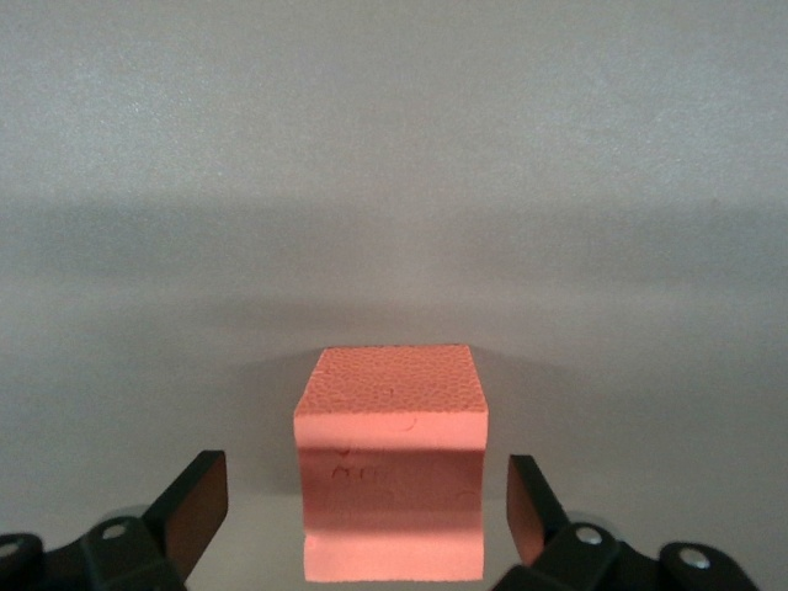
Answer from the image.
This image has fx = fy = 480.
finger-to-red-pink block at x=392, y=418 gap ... 3.7 centimeters
